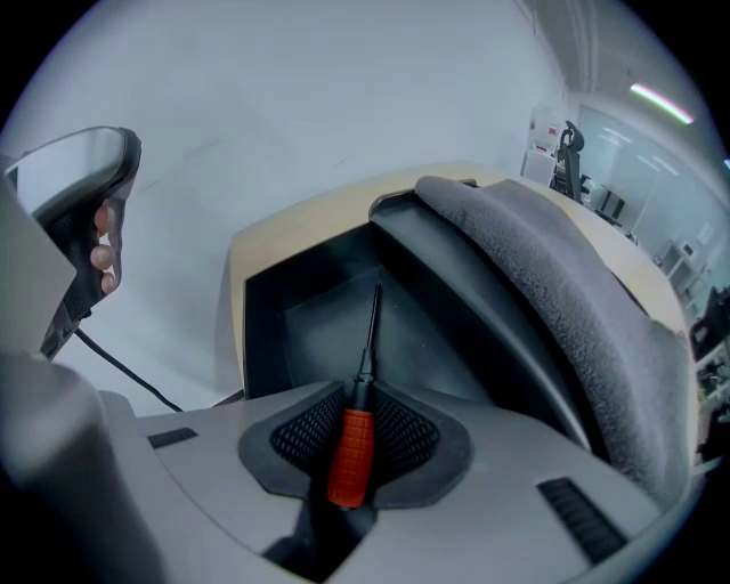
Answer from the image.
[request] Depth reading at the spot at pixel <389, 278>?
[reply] 0.182 m
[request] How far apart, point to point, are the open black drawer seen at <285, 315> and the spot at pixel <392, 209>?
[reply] 0.157 m
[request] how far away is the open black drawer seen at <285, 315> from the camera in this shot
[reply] 0.178 m
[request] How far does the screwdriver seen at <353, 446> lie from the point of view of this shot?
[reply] 0.090 m
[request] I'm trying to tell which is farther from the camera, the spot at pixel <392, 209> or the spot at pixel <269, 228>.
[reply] the spot at pixel <269, 228>
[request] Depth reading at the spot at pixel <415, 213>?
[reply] 0.147 m
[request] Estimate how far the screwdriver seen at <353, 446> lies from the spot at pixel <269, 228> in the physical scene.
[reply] 0.401 m
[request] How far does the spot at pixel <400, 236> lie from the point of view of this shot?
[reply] 0.133 m
